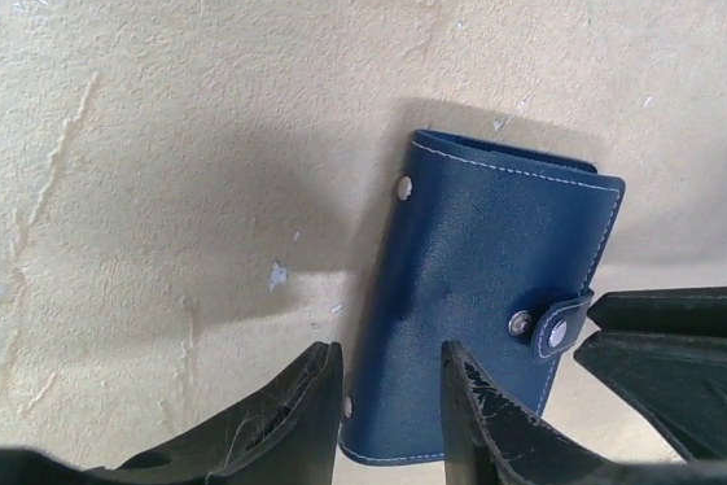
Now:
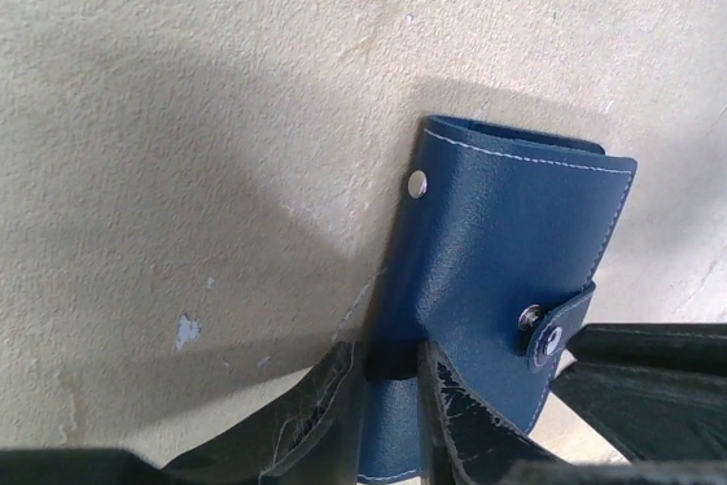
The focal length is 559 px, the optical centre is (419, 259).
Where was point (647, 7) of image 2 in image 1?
[680, 12]
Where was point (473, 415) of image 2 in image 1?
on the gripper
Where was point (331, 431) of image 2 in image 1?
on the gripper
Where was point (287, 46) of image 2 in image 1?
[361, 47]
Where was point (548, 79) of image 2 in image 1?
[586, 76]
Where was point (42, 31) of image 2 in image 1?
[190, 37]
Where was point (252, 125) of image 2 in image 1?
[333, 109]
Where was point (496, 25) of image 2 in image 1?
[536, 29]
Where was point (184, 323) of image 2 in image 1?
[276, 268]
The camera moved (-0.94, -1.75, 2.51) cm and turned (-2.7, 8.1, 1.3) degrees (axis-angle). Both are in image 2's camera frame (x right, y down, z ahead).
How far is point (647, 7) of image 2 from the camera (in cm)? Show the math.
Match in image 1: (680, 12)
Lens distortion: small
With the camera's turn undone = (680, 12) rotated by (2.7, -8.1, -1.3) degrees = (588, -11)
Disparity in x = 588 - 647 = -59 px
Pixels from centre = 588 - 419 = 169 px
Depth = (focal length * move right - pixels from centre * move ahead) / disparity = (559 * (-0.94) - 169 * 2.51) / (-59) = (-525.46 - 424.19) / (-59) = -949.65 / (-59) = 16.1 cm
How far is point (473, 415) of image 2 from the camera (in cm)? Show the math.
Match in image 1: it moves with the camera, so can't triangulate
Depth: about 9.2 cm
